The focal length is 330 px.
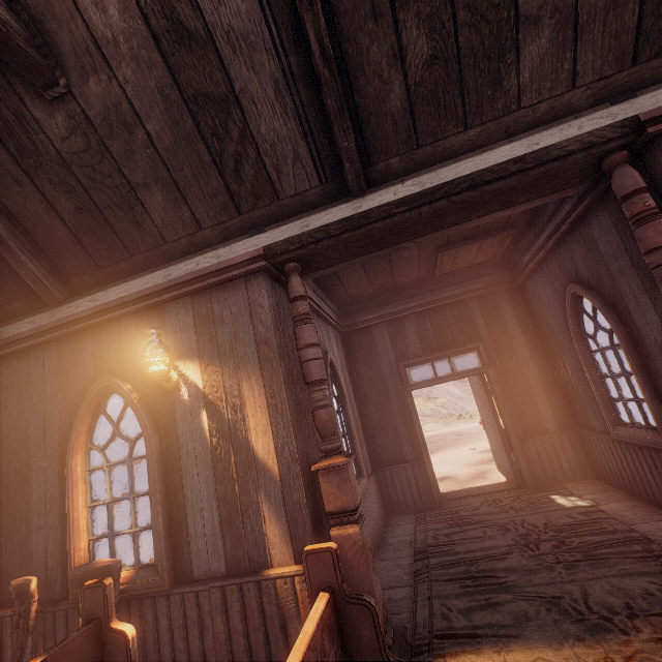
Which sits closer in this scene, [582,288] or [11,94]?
[11,94]

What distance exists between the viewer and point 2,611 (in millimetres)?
3619

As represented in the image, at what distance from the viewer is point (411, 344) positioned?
23.1 feet

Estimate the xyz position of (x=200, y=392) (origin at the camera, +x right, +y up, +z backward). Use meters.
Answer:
(-1.41, -0.66, -3.55)

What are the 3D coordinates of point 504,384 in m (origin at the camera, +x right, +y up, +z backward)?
(3.38, -1.04, -6.46)

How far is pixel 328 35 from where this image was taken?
9.02ft

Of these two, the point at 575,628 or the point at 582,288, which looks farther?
the point at 582,288

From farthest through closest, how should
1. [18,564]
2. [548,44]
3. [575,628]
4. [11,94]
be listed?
1. [18,564]
2. [11,94]
3. [548,44]
4. [575,628]

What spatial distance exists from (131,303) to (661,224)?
533cm

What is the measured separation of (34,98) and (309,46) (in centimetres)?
271

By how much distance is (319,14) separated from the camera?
8.73ft

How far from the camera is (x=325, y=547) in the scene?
2.02 m

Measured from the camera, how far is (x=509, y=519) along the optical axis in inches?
193

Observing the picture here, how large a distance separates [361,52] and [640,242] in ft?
9.87

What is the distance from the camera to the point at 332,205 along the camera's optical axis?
12.1 feet

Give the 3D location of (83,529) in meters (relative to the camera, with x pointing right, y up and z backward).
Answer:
(-2.65, -2.12, -3.55)

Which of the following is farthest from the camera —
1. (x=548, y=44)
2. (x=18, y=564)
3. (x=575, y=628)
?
(x=18, y=564)

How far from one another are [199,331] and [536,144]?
3.85 metres

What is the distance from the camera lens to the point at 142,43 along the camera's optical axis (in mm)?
2955

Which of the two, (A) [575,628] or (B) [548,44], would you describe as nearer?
(A) [575,628]

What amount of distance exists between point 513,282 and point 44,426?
7902 millimetres

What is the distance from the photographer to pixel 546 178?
3271 millimetres

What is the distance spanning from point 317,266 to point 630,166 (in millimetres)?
3146
